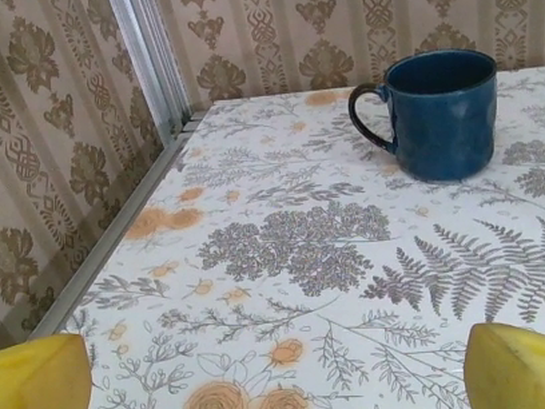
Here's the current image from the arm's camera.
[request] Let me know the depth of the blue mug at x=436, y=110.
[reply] 392 mm
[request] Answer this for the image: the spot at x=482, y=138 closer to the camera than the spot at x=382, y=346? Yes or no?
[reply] no
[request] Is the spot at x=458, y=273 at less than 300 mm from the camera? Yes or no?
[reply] no
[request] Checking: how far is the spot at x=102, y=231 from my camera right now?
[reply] 584 mm
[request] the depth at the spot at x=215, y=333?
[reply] 364 mm
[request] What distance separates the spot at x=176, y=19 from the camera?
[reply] 647 mm
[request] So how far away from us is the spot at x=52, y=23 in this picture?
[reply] 511 mm
